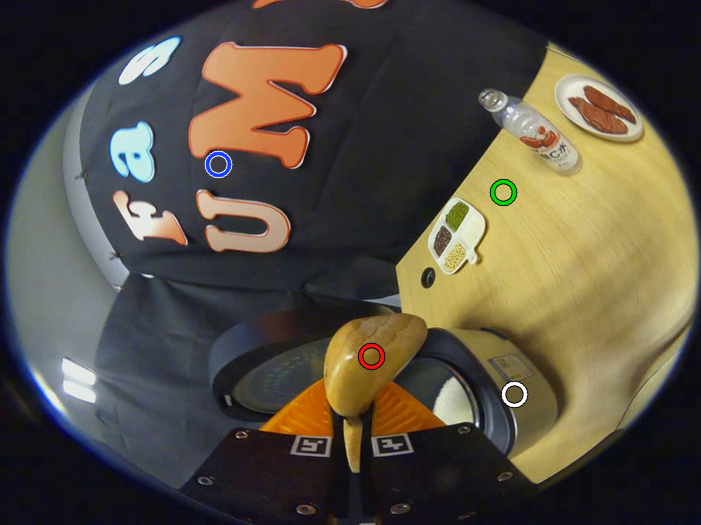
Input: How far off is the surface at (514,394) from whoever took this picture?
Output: 0.141 m
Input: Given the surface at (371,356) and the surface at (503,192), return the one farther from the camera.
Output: the surface at (503,192)
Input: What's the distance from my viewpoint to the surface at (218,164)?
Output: 0.465 m
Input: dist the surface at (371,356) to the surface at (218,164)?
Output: 0.598 m
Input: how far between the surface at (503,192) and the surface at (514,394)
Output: 0.393 m
